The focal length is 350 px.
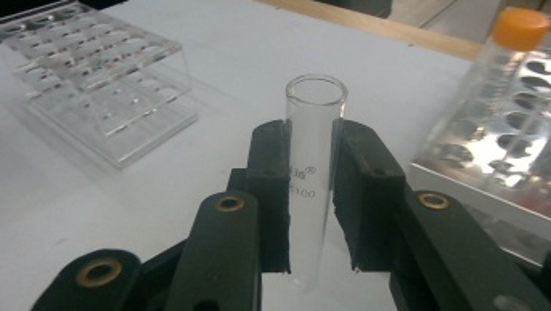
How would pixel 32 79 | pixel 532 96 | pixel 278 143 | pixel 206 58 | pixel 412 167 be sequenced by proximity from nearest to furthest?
pixel 278 143, pixel 412 167, pixel 532 96, pixel 32 79, pixel 206 58

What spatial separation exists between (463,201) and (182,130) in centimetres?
22.4

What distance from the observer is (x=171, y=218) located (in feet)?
0.768

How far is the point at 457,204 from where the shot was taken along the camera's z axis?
7.3cm

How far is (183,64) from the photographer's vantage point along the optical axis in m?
0.384

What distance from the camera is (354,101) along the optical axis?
0.327 metres

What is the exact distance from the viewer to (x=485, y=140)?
0.174 meters

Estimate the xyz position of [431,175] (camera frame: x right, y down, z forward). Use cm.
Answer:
(7.2, 0.9, 16.0)

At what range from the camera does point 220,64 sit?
0.382m

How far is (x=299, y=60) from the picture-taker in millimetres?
387

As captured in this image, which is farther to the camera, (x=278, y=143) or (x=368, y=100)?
(x=368, y=100)

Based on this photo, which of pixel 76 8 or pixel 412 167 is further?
pixel 76 8

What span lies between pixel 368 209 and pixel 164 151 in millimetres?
233

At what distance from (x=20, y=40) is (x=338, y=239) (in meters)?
0.284

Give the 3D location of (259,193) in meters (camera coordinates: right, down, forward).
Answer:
(-0.004, 0.008, 0.079)

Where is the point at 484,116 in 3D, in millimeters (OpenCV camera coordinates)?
(114, -22, 187)

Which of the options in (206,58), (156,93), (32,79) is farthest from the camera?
(206,58)

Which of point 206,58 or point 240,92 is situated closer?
point 240,92

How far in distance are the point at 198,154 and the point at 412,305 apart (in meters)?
0.229

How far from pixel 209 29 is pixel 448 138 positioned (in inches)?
14.09

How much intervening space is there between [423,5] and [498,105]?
8.276ft

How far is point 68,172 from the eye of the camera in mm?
268

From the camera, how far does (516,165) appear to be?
0.159 meters
